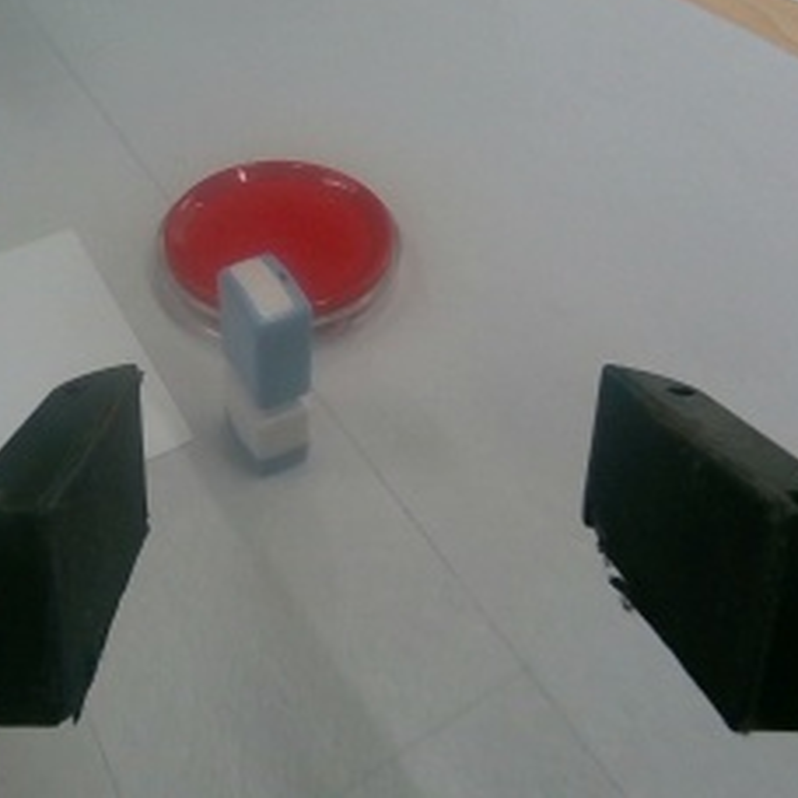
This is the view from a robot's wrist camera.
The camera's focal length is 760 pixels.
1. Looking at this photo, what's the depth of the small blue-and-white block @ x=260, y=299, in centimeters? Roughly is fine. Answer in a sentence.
In camera coordinates, the small blue-and-white block @ x=260, y=299 has a depth of 17 cm.
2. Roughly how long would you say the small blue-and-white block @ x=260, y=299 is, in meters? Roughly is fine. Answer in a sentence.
The longest measurement of the small blue-and-white block @ x=260, y=299 is around 0.04 m.
